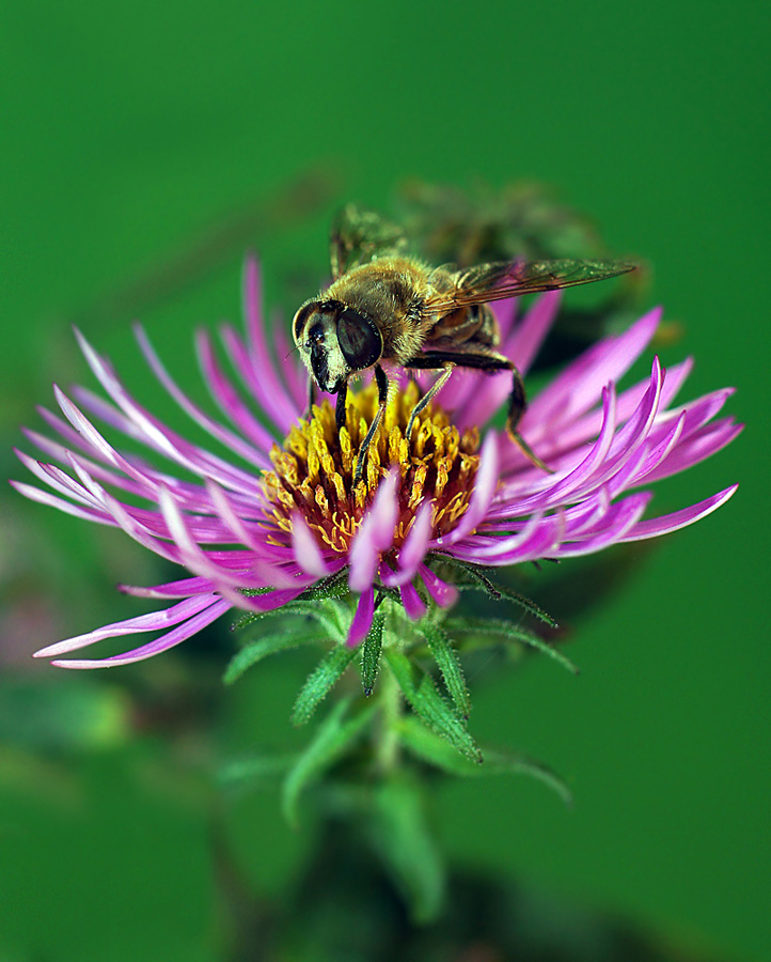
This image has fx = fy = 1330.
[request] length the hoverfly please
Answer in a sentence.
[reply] Physically, the hoverfly is about 16 millimetres in length.
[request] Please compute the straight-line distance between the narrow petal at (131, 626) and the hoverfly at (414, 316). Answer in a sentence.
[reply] distance from the narrow petal at (131, 626) to the hoverfly at (414, 316) is roughly 20 millimetres
